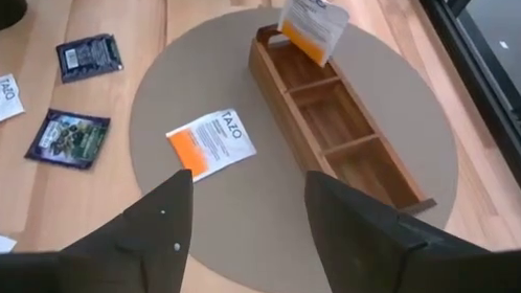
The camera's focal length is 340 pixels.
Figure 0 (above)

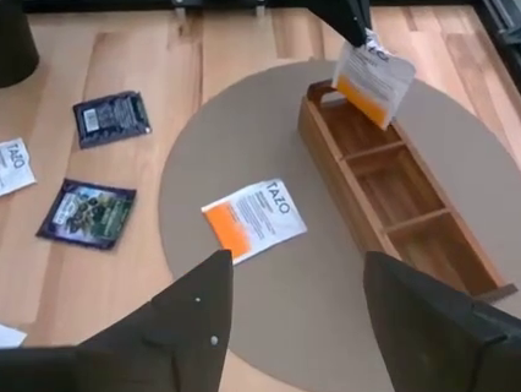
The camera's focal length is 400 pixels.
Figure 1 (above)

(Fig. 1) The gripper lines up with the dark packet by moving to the left.
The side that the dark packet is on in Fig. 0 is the left.
